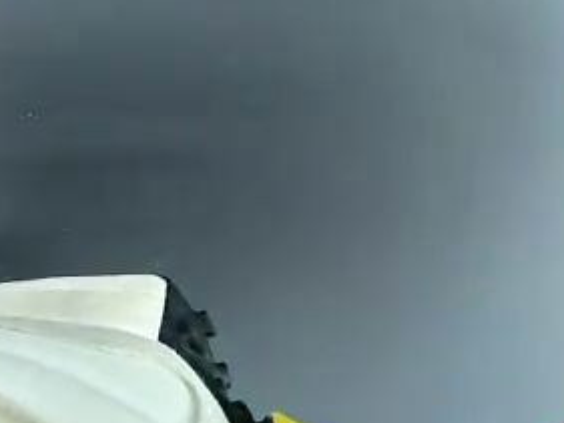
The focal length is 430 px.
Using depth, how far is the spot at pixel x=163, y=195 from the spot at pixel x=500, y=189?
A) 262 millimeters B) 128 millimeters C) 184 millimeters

A

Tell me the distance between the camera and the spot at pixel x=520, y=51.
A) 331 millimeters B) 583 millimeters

A

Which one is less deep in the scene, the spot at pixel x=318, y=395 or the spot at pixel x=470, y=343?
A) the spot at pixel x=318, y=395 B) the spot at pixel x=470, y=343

A

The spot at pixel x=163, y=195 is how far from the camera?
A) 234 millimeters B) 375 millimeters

A

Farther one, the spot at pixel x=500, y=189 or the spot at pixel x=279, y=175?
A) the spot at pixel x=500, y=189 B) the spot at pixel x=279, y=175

A

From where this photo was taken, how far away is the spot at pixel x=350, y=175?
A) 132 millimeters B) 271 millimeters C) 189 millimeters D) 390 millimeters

B

